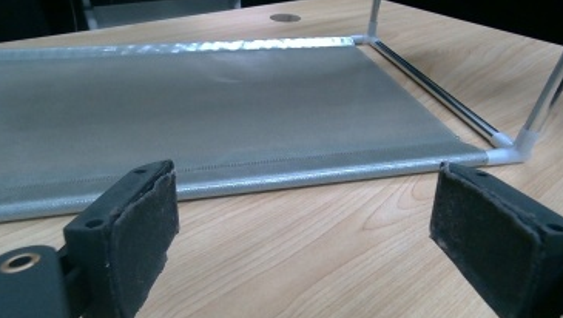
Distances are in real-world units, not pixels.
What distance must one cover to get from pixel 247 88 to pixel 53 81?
0.635ft

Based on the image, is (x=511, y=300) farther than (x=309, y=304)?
No

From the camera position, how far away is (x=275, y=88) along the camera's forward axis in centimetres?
33.1

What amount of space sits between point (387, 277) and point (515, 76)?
0.338m

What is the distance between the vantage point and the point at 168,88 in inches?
12.65

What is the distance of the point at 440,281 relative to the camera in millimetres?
168

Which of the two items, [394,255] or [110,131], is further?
[110,131]

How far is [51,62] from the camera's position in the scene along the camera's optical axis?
0.362m

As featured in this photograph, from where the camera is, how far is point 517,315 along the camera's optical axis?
68 mm

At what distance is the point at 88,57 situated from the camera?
0.376 m

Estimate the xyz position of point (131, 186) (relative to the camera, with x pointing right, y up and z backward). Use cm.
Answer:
(-3.7, -0.7, -8.2)

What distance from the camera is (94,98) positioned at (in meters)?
0.300

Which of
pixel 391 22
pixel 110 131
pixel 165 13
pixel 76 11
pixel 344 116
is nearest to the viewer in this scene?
pixel 110 131

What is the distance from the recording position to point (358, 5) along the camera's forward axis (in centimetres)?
63.2

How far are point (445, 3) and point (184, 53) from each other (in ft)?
3.666

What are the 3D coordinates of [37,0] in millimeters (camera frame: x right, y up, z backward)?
(-916, 595, -1230)

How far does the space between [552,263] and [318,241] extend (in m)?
0.129

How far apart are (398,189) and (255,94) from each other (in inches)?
6.39

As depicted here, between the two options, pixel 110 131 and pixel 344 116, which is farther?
pixel 344 116

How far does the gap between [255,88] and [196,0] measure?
1660mm

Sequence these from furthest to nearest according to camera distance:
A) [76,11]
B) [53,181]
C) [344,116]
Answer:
[76,11] → [344,116] → [53,181]

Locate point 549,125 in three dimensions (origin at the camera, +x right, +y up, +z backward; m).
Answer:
(0.235, 0.029, -0.297)

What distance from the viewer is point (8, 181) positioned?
0.209 m
